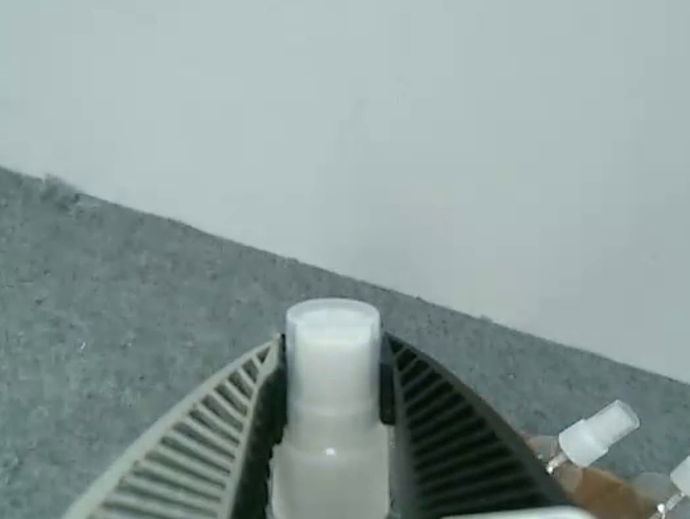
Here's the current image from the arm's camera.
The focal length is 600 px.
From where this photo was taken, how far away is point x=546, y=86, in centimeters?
Its depth is about 42.6cm.
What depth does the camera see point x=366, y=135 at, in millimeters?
Its depth is about 457mm.
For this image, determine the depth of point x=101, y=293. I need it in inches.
It's about 16.7in away.
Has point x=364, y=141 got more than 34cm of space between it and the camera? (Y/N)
Y.
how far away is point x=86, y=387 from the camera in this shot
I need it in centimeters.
About 37.2cm from the camera.
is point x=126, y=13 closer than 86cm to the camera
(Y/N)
Y.
